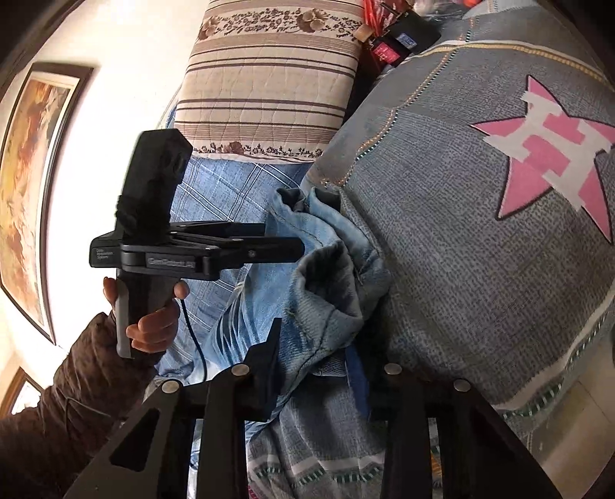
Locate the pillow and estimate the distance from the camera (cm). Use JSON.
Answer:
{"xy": [268, 77], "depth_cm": 28.1}

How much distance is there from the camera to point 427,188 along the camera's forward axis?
0.378 ft

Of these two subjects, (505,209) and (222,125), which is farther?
(222,125)

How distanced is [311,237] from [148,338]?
5.94 inches

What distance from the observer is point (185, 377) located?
64.9cm

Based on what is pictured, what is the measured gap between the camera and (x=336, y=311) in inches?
3.92

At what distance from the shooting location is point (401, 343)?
96 mm

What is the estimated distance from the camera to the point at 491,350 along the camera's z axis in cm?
6.2

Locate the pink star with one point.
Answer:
[549, 152]

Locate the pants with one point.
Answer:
(327, 292)

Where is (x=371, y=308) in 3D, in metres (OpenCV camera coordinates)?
(0.030, 0.023, 0.114)

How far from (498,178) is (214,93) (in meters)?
0.394

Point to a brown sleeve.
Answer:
(76, 403)

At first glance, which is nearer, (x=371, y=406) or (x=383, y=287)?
(x=371, y=406)

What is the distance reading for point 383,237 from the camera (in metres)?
0.133

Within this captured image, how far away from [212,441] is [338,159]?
26.7 cm

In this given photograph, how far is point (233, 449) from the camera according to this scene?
0.045 metres

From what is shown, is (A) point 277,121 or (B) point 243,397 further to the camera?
(A) point 277,121

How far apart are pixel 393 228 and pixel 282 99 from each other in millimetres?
302

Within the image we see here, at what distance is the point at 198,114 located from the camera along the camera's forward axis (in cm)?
30.3

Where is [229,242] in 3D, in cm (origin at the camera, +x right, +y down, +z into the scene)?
(-5.1, -1.2, 14.3)
